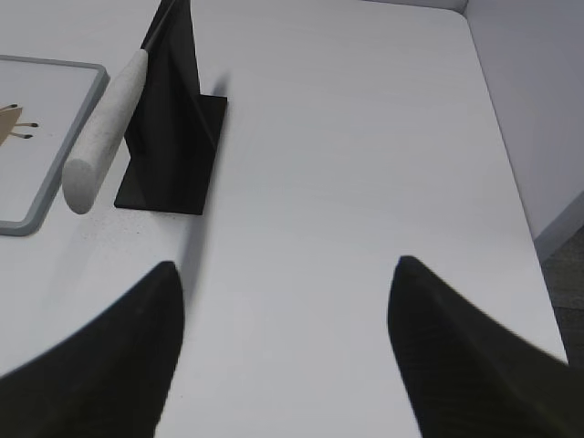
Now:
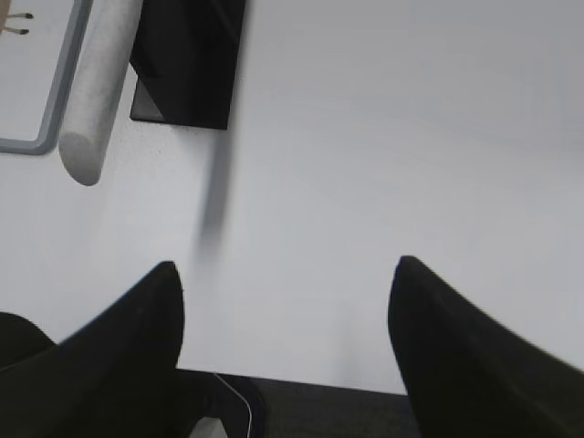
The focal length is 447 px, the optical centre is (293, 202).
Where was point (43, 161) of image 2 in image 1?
[26, 240]
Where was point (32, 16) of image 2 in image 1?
[37, 125]
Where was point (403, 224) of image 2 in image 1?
[366, 295]
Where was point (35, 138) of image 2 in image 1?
[21, 219]
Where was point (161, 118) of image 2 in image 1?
[142, 204]
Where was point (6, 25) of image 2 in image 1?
[13, 131]
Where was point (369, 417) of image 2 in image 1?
out of view
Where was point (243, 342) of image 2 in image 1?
[208, 416]
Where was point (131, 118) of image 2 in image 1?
[115, 205]
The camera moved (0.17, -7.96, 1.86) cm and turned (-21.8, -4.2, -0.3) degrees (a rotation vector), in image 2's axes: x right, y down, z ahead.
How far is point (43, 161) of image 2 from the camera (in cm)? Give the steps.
Match in image 1: (26, 240)
Lens distortion: small
With the camera's turn undone = (26, 240) rotated by (21.8, 4.2, 0.3) degrees = (59, 66)
Disparity in y = 66 − 161 = -95 px
Pixels from centre = 66 − 202 = -136 px
Depth = (focal length × move down − pixels from centre × move ahead) / disparity = (447 × (-7.96) − (-136) × 1.86) / (-95) = (-3558.12 − (-252.96)) / (-95) = -3305.16 / (-95) = 34.8 cm
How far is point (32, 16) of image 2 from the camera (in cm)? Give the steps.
Match in image 1: (37, 125)
Lens distortion: small
With the camera's turn undone = (37, 125) rotated by (21.8, 4.2, 0.3) degrees = (45, -66)
Disparity in y = -66 − 16 = -82 px
Pixels from centre = -66 − 202 = -268 px
Depth = (focal length × move down − pixels from centre × move ahead) / disparity = (447 × (-7.96) − (-268) × 1.86) / (-82) = (-3558.12 − (-498.48)) / (-82) = -3059.64 / (-82) = 37.3 cm
